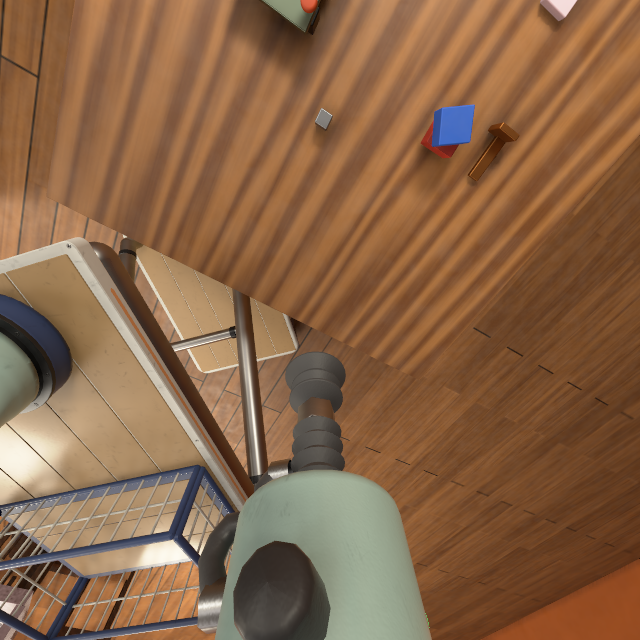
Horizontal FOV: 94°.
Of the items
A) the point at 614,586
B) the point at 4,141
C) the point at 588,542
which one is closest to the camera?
the point at 4,141

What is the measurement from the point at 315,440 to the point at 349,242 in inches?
20.96

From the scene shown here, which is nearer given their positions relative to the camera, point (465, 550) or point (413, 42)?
point (413, 42)

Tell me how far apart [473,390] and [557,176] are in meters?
1.427

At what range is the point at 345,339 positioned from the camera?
2.242ft

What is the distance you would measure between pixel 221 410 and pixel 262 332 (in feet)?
2.290

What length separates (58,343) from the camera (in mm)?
398

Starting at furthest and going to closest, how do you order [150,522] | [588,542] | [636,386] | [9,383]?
[588,542] → [636,386] → [150,522] → [9,383]

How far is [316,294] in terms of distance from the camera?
63.2 centimetres

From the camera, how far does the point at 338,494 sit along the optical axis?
6.1 cm

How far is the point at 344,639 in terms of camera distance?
0.139ft

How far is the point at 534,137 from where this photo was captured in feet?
1.662

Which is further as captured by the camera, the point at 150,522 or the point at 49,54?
the point at 49,54

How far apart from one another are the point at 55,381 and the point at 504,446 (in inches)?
90.60

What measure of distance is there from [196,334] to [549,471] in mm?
2458

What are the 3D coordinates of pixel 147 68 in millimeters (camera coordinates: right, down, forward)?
(-266, -388, 458)

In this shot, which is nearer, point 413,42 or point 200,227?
point 413,42

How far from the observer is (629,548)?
252.0 cm

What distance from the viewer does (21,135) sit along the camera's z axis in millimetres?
1118

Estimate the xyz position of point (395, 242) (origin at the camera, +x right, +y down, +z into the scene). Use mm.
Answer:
(148, -152, 584)

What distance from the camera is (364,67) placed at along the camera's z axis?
46.1 centimetres

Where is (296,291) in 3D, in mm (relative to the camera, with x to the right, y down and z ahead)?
(-50, -60, 628)

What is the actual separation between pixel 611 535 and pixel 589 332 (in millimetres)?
2145
